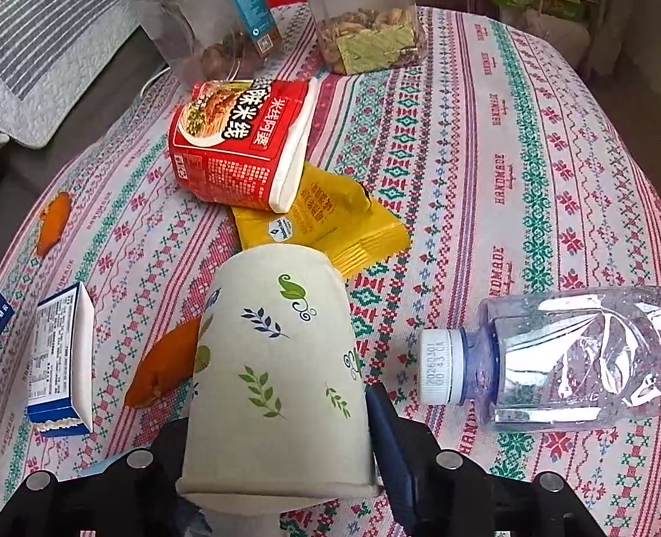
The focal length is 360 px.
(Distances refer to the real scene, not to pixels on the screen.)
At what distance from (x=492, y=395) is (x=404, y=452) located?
59mm

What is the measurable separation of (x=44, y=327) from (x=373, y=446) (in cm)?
24.6

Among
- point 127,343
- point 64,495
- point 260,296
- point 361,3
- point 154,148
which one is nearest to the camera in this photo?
point 64,495

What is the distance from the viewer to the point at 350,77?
283 millimetres

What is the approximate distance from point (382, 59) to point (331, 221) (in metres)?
0.178

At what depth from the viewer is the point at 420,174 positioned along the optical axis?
0.220m

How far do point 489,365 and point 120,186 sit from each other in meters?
0.313

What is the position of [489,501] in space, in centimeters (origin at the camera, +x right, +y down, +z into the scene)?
(3.6, 4.9, 6.0)

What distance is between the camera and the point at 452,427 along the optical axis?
0.491 ft

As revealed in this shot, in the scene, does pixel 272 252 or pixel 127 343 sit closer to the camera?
pixel 272 252

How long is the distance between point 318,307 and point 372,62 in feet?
0.845

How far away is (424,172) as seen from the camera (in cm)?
22.1

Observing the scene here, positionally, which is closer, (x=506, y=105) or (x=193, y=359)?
(x=193, y=359)

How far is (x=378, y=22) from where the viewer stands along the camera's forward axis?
242 mm

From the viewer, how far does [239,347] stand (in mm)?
89

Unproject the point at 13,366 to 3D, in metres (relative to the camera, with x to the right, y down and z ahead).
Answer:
(-0.272, 0.077, 0.208)

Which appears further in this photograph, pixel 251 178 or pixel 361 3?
pixel 361 3

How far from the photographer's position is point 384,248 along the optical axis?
0.191m

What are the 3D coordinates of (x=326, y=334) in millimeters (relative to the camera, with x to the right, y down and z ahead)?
(-1, 18, 98)

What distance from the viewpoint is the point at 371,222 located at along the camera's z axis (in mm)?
189

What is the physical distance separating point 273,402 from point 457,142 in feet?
0.708

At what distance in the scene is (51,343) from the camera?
188 millimetres

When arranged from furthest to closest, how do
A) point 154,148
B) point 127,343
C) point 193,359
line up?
point 154,148 > point 127,343 > point 193,359
